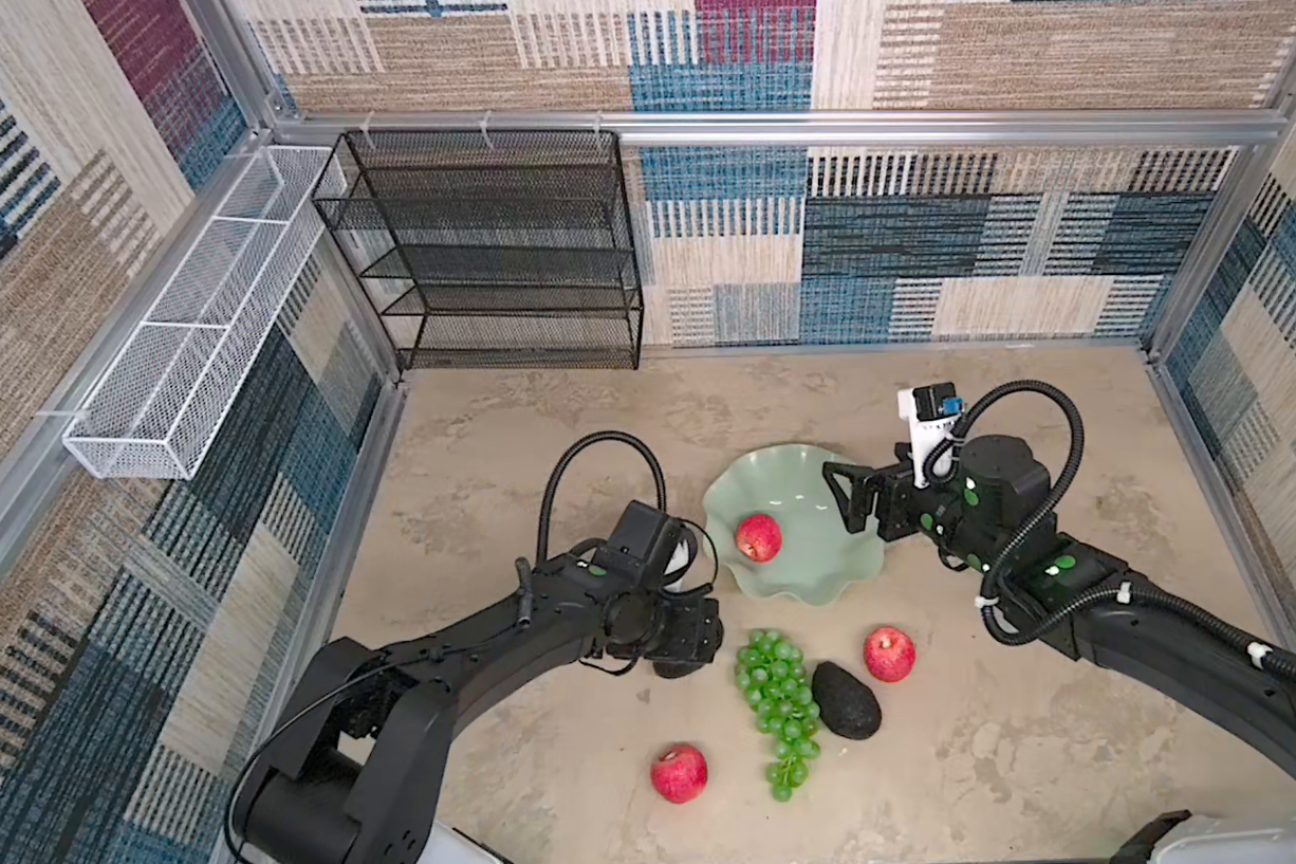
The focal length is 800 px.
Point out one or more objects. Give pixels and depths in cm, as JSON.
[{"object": "green grape bunch", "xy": [773, 678], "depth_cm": 86.8}, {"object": "black wire shelf rack", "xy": [476, 249], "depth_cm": 112.5}]
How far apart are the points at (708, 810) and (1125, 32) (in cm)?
96.1
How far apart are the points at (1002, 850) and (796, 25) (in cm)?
89.3
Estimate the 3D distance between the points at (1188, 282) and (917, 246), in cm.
40.2
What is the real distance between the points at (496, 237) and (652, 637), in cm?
63.0
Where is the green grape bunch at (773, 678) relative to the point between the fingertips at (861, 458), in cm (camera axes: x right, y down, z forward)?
-9.0, 23.9, 3.8
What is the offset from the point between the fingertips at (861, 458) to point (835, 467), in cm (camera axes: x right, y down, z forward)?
-3.2, 0.7, -5.1
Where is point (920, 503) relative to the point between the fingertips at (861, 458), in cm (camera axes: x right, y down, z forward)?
4.0, 3.8, -10.0
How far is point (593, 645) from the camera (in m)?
0.650
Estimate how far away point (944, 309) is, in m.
1.236
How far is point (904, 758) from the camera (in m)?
0.852
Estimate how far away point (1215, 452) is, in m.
1.143
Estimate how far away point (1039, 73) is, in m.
0.941
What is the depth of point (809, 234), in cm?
112.1
